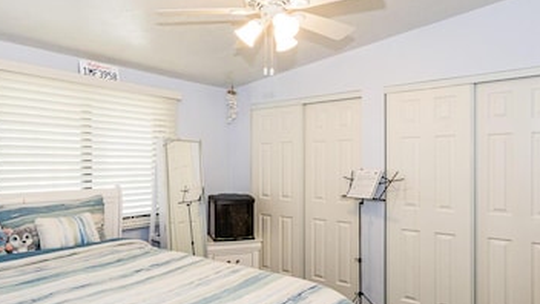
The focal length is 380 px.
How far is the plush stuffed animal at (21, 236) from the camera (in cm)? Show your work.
Opposite edges: (8, 239), (38, 239)
Actual span ~ 19.8 cm
Apparent span = 38 - 8 = 30 px
Depth = focal length * actual span / apparent span = 380 * 19.8 / 30 = 250.8 cm
